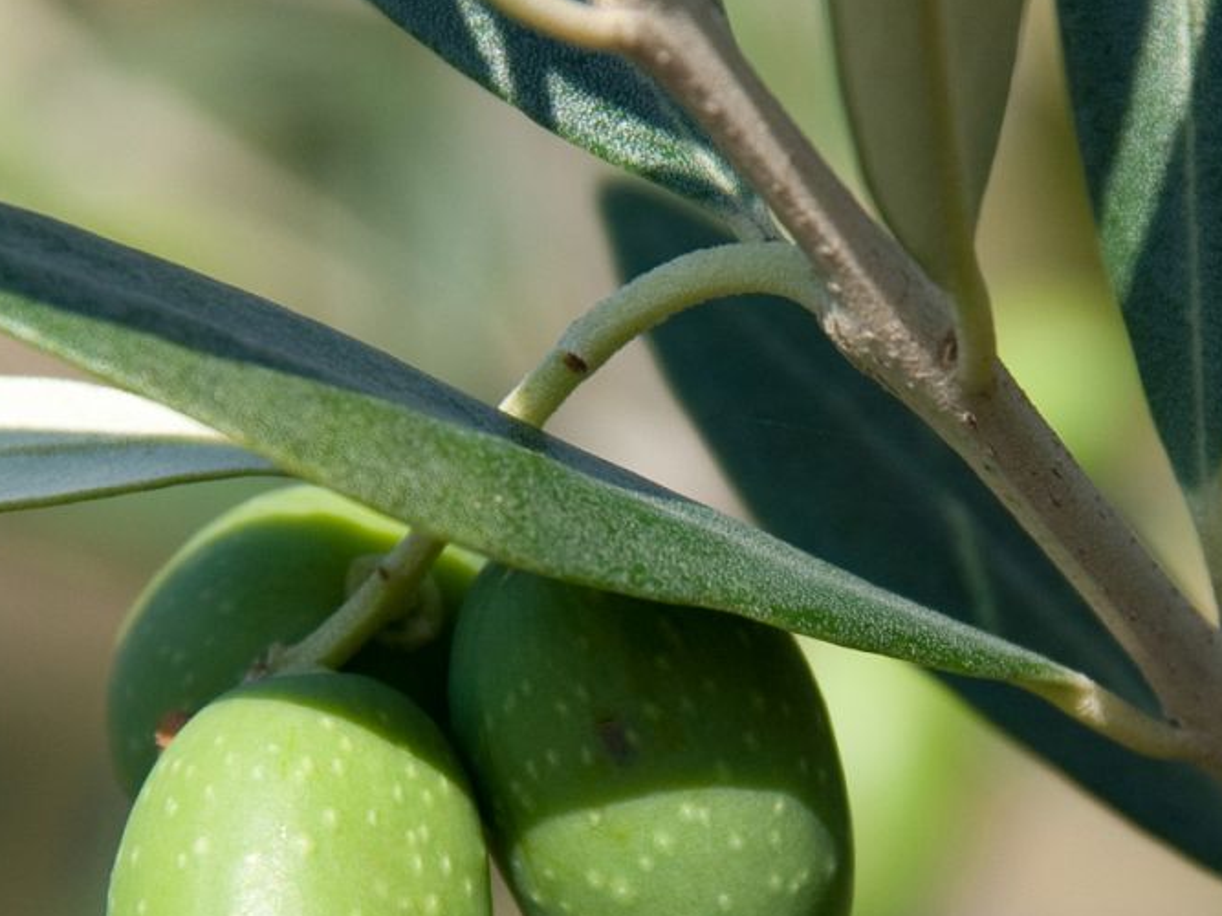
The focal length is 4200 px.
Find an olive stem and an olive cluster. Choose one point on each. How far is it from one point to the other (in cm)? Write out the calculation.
Olive stem: pixel (541, 400), depth ≈ 16.5 cm
Olive cluster: pixel (400, 828), depth ≈ 16.8 cm
Difference in the image plane ≈ 1.8 cm
Depth difference = 16.8 - 16.5 = 0.3 cm
Distance = √(difference in the image plane² + depth difference²) = √(1.8² + 0.3²) = 1.8 cm
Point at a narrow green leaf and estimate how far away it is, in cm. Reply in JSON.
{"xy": [376, 420], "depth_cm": 15.1}
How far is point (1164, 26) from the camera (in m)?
0.18
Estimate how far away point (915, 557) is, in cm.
19.2
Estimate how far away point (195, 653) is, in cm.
18.3
